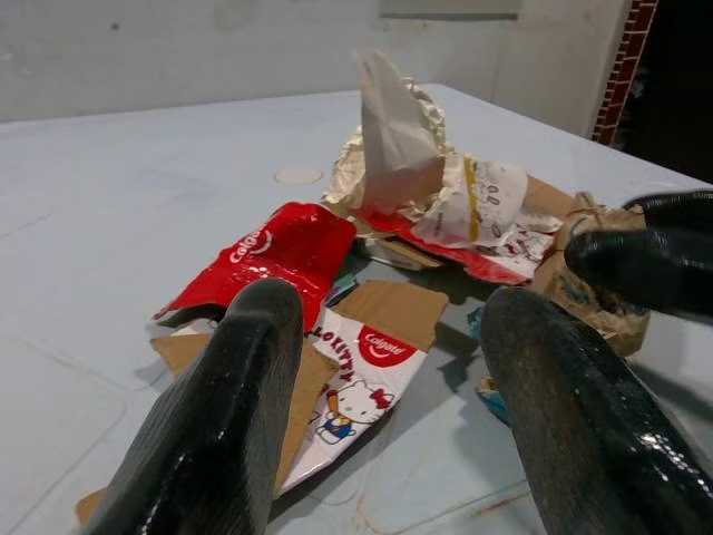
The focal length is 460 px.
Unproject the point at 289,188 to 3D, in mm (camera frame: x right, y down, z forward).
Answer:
(-68, -77, 423)

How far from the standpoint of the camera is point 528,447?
8.3 centimetres

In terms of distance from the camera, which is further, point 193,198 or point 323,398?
point 193,198

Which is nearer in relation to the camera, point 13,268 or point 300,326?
point 300,326

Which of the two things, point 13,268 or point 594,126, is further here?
point 594,126

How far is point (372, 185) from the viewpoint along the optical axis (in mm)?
267

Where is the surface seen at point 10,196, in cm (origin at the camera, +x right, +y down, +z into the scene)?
(-32.7, -6.9, 41.2)

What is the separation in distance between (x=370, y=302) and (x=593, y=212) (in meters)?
0.119

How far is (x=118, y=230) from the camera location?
1.159 ft

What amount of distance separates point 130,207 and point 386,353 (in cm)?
29.5

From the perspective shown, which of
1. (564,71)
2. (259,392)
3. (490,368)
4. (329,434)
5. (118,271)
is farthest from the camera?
(564,71)

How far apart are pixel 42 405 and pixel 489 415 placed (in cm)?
20.7

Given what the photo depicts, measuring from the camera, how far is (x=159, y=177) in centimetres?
45.0

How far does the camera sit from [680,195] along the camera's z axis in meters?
0.216

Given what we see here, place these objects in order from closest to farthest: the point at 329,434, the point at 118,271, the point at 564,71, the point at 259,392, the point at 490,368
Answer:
the point at 259,392
the point at 490,368
the point at 329,434
the point at 118,271
the point at 564,71

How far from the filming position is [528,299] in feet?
0.311

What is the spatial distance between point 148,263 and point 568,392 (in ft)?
0.996

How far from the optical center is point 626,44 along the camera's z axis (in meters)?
0.930

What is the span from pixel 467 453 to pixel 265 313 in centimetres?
14.0

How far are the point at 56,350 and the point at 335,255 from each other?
0.164 meters

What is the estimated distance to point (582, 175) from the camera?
46.6 centimetres

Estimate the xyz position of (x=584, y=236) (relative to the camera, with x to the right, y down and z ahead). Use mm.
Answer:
(91, -14, 182)

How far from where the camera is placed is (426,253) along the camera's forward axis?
10.67 inches
